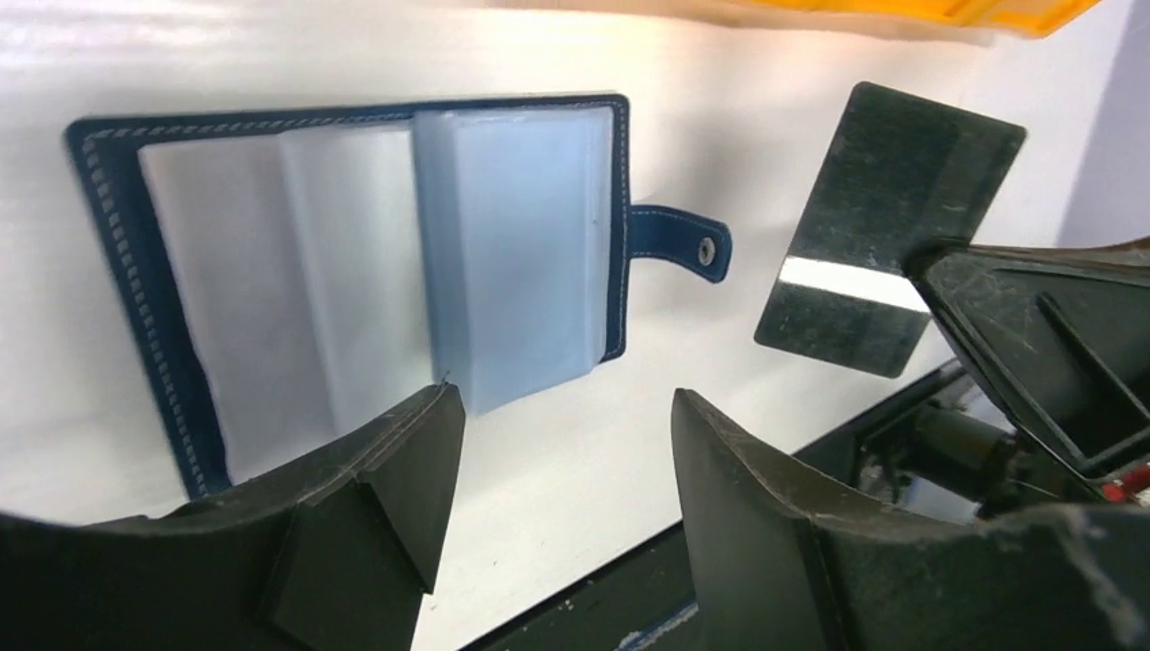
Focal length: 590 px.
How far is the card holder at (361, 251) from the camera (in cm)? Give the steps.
Physical span ≈ 15.9 cm
Opposite edges: (128, 312), (627, 163)
Span in pixels = √((627 − 128)² + (312 − 163)²) = 521 px
Depth = focal length × physical span / span in pixels = 590 × 15.9 / 521 = 18.0 cm
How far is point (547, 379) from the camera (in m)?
0.216
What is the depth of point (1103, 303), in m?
0.175
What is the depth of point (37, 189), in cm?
12.5
